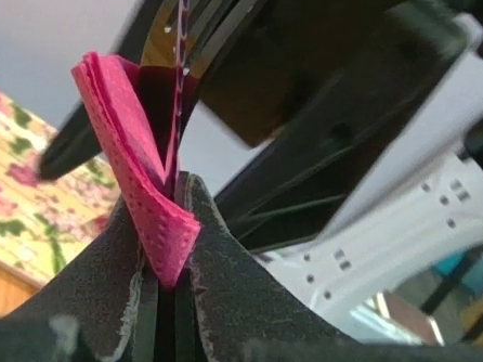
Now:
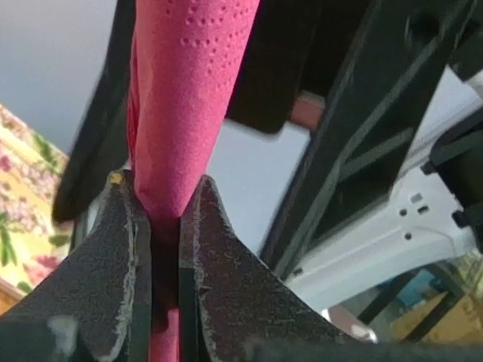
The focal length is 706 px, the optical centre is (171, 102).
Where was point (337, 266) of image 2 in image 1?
[385, 254]
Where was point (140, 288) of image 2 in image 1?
on the gripper
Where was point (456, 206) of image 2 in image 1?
out of view
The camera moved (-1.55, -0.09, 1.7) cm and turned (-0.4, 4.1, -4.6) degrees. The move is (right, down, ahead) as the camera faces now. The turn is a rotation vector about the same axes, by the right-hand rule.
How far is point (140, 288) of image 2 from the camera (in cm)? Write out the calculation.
In image 1: it moves with the camera, so can't triangulate
Depth by eye ≈ 8.9 cm
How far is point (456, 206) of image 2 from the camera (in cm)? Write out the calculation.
In image 1: out of view, so can't triangulate
Depth by eye ≈ 50.6 cm
